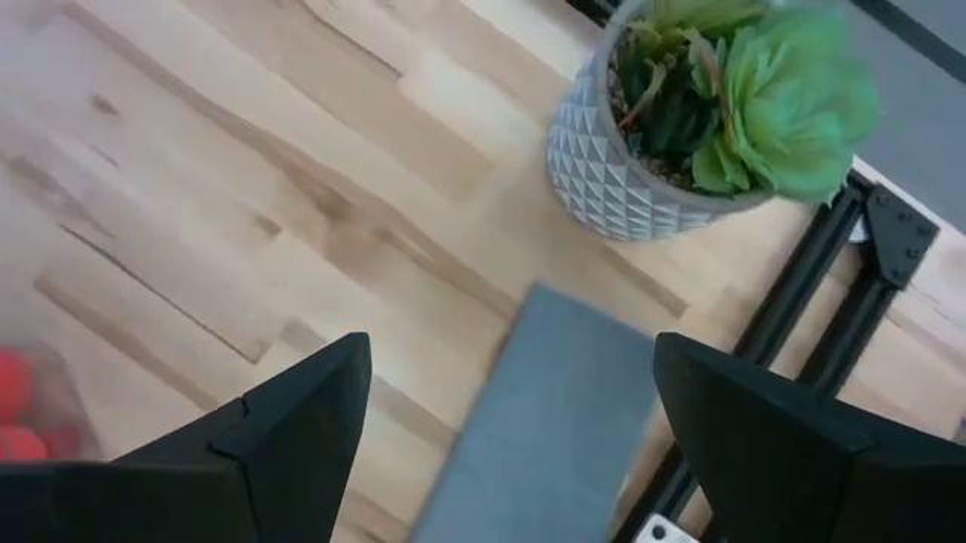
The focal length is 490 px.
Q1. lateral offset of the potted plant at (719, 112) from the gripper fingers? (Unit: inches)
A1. Estimate: 3.9 inches right.

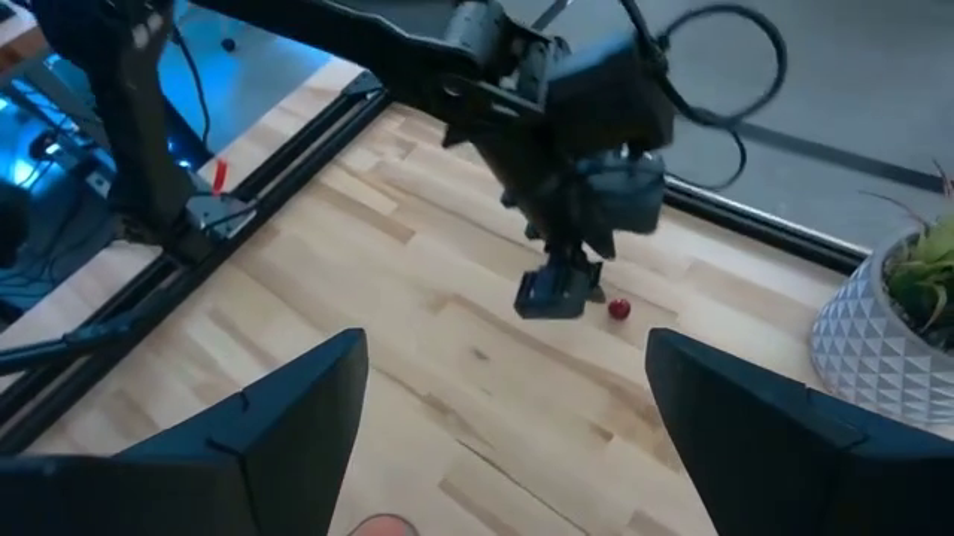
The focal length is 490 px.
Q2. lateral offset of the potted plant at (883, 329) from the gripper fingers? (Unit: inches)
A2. Estimate: 11.5 inches right.

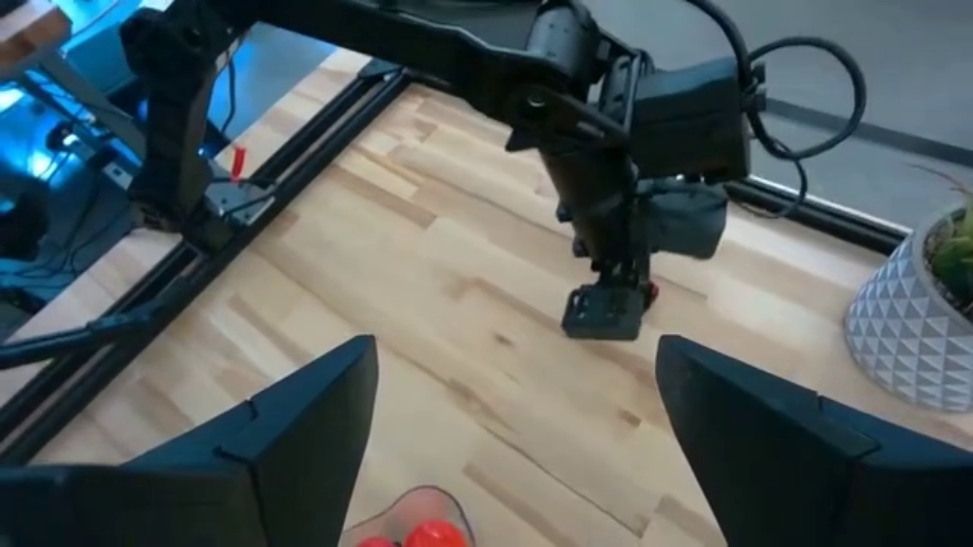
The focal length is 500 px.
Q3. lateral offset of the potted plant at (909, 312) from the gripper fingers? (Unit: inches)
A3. Estimate: 11.9 inches right.

